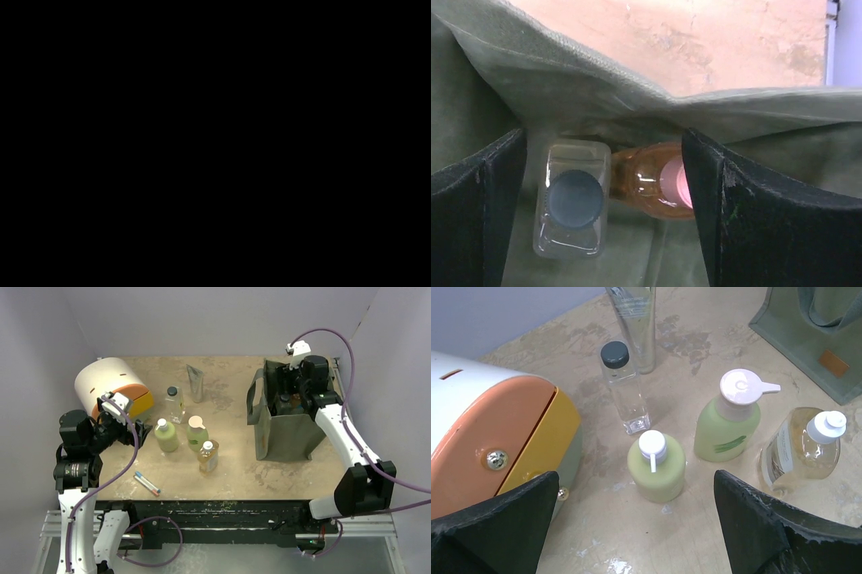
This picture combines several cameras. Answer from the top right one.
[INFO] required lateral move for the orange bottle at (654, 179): right
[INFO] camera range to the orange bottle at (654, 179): 20.3 centimeters
